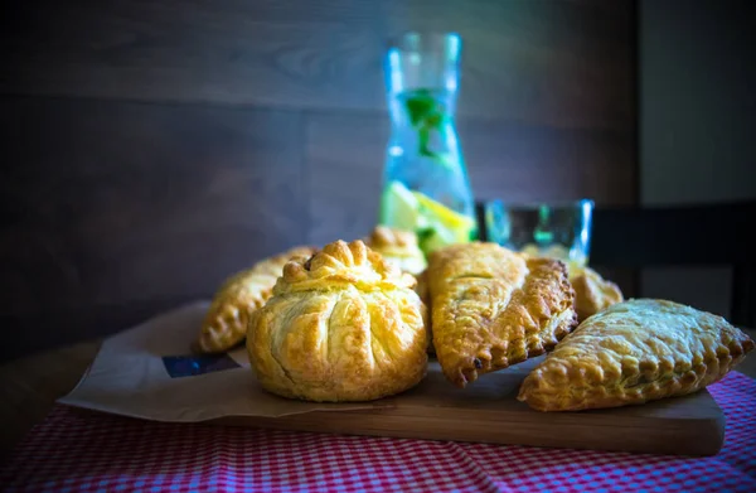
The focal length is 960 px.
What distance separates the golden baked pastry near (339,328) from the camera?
56.4 cm.
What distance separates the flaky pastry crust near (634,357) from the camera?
53.2 cm.
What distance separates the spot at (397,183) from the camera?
88.9 cm.
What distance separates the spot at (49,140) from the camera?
92.7 cm.
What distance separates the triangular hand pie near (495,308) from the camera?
57.4 cm.
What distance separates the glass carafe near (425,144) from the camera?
89.2 cm.
